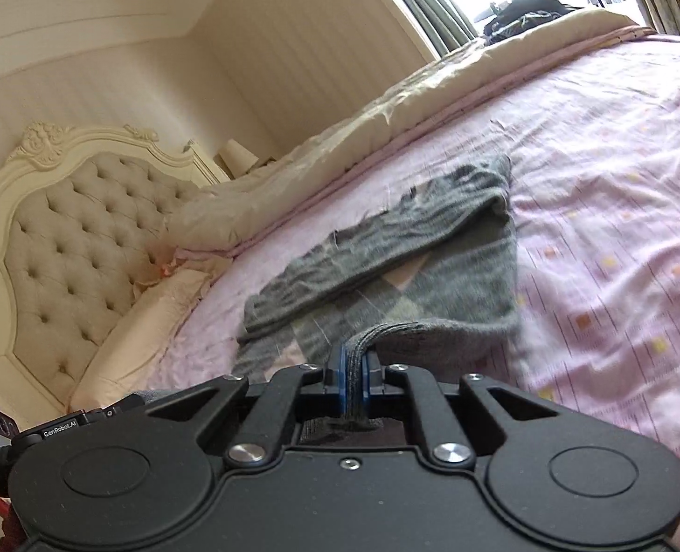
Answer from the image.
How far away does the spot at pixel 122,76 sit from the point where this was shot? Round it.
Around 156cm.

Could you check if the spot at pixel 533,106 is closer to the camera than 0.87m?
Yes.

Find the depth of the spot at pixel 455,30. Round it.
Around 193cm.

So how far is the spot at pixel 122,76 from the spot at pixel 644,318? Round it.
Around 243cm.

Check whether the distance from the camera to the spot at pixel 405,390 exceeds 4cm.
Yes.

